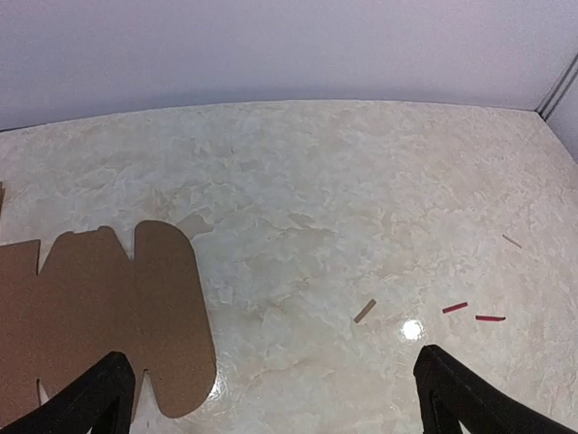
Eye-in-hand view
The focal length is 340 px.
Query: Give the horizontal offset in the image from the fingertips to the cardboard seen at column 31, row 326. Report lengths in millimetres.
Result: 217 mm to the left
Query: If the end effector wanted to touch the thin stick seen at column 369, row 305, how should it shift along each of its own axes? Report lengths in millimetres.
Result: 96 mm to the right; 136 mm down; 169 mm forward
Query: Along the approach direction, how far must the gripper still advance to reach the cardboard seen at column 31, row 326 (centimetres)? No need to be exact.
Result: Approximately 11 cm
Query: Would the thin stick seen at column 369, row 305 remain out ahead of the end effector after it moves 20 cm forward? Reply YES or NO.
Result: NO
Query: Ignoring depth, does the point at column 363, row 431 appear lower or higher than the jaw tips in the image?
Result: Lower
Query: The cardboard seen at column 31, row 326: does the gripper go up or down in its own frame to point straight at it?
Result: Down
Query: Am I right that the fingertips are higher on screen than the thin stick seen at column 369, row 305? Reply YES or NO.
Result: NO
